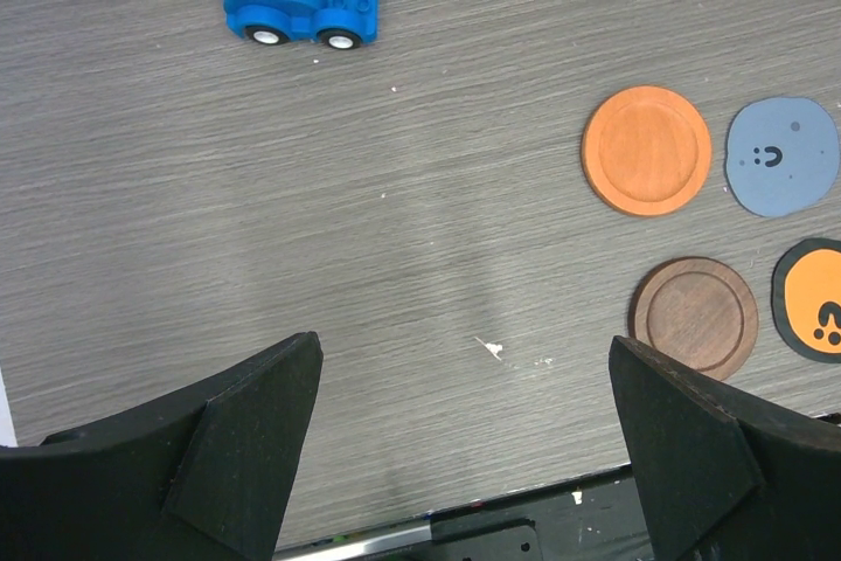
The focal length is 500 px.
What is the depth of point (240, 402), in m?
0.10
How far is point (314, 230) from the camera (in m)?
0.34
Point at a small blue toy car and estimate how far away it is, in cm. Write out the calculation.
Location: (333, 22)
Opposite edges: (228, 25), (376, 25)
Size in pixels = 376 − 228 = 148 px
Actual size ≈ 9.4 cm
Distance from the camera = focal length × actual size / size in pixels = 500 × 9.4 / 148 = 31.8 cm
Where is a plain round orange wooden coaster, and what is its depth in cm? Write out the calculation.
Location: (646, 137)
Opposite edges: (582, 151), (710, 151)
Size in pixels = 710 − 582 = 128 px
Actual size ≈ 9.0 cm
Distance from the camera = focal length × actual size / size in pixels = 500 × 9.0 / 128 = 35.2 cm
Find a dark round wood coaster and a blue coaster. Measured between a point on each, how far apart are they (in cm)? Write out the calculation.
Dark round wood coaster: pixel (694, 309), depth ≈ 34.5 cm
Blue coaster: pixel (784, 146), depth ≈ 35.3 cm
Difference across the image ≈ 13.3 cm
Depth difference = 35.3 − 34.5 = 0.8 cm
Distance = √(difference across the image² + depth difference²) = √(13.3² + 0.8²) = 13.3 cm
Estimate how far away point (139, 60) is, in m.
0.33
